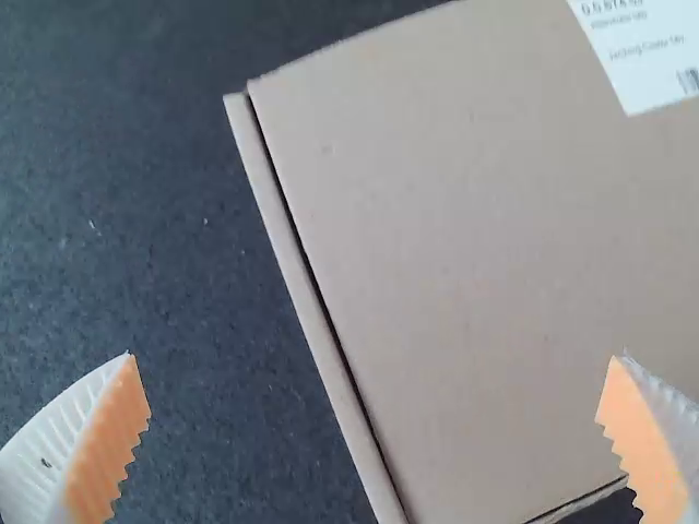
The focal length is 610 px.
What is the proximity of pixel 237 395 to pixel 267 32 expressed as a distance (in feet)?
0.57

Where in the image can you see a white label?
(639, 49)

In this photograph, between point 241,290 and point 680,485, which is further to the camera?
point 241,290

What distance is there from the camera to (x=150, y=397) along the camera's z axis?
24.6cm

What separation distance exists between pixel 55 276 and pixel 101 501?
0.21 metres

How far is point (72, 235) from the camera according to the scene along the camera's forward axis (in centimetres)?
26.7

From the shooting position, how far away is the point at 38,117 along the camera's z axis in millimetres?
288

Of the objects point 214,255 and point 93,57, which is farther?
point 93,57

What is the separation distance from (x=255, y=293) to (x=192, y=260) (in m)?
0.03

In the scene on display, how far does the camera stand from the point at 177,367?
0.25 meters

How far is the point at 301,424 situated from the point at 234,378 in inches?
1.37

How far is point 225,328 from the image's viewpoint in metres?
0.25

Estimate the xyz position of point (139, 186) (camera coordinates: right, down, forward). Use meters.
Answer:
(-0.114, -0.042, 0.267)

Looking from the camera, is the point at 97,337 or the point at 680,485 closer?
the point at 680,485

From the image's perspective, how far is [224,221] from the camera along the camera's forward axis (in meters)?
0.26

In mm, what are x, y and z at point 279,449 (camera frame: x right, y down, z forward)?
(-40, 72, 236)

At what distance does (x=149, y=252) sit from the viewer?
0.851 ft

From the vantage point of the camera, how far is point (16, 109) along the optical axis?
29.3cm

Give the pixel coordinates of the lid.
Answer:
(481, 273)
